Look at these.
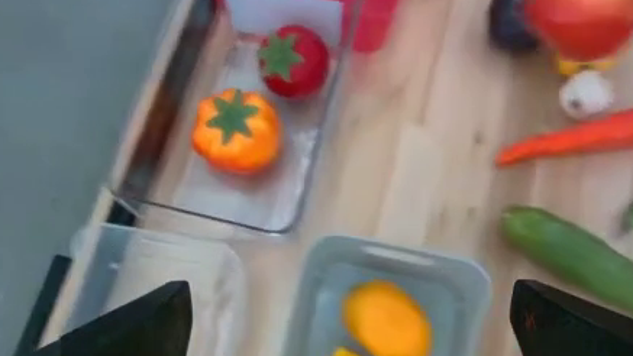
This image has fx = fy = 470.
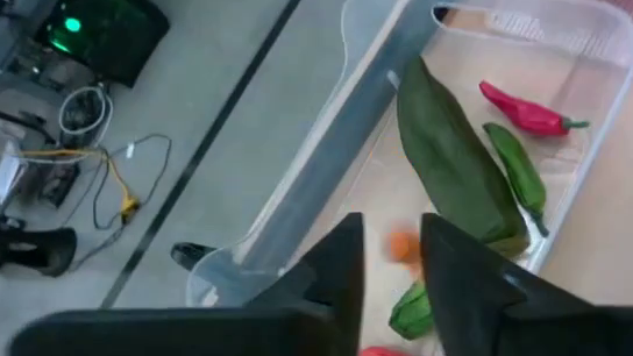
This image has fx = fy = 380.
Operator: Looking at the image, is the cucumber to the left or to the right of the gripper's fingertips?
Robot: right
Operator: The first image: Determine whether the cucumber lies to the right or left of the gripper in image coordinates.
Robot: right
